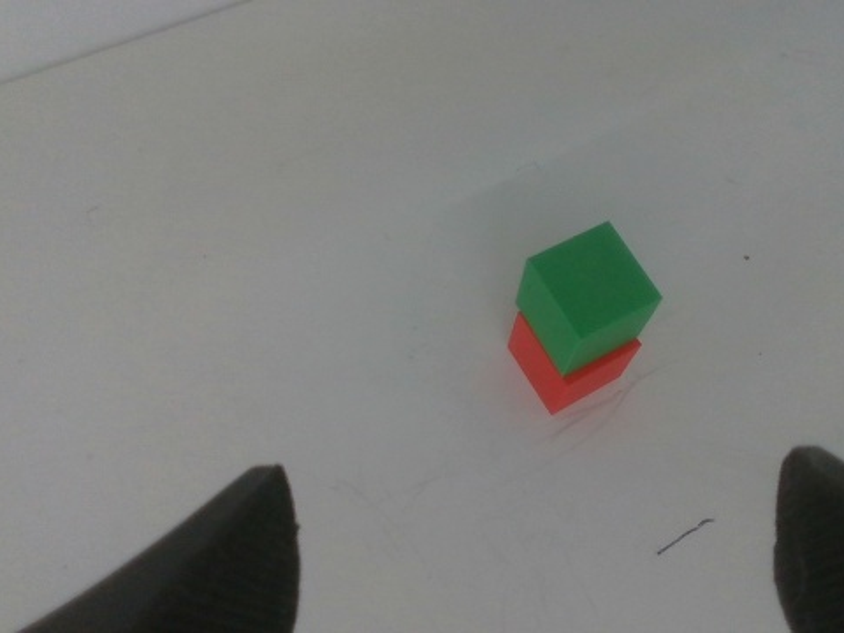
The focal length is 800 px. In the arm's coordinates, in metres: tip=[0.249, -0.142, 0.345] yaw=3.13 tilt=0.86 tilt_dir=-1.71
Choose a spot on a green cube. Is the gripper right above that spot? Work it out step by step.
Green cube: at (589, 298)
Going straight down, the gripper lands: below the picture
Error right in the picture ~ 0.060 m
Error up in the picture ~ 0.157 m
Picture right, in the arm's axes = (cos(yaw), sin(yaw)) = (cos(3.13), sin(3.13)) = (-1.000, 0.012)
Picture up, in the arm's axes = (-sin(yaw), cos(yaw)) = (-0.012, -1.000)
Move = error right * picture right + error up * picture up = 0.060 * (-1.000, 0.012) + 0.157 * (-0.012, -1.000) = (-0.062, -0.156) m
New position = tip + move = (0.249, -0.142) + (-0.062, -0.156) = (0.187, -0.298) m
Distance to move = sqrt((-0.062)**2 + (-0.156)**2) = 0.168 m
Lined up (within 0.02 m)? 0.168 >= 0.02, so no
